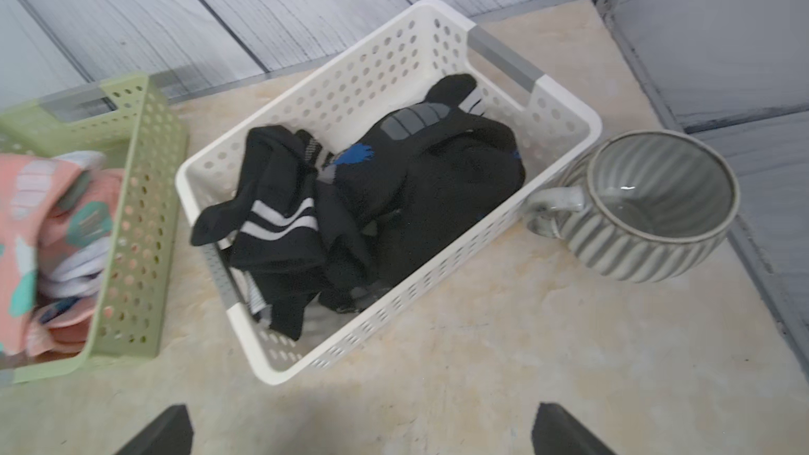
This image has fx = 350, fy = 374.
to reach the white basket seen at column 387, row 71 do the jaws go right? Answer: yes
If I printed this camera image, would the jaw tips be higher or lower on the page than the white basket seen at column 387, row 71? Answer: lower
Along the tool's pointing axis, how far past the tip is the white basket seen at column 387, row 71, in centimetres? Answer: about 34.3 centimetres
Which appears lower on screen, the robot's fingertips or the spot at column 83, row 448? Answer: the spot at column 83, row 448
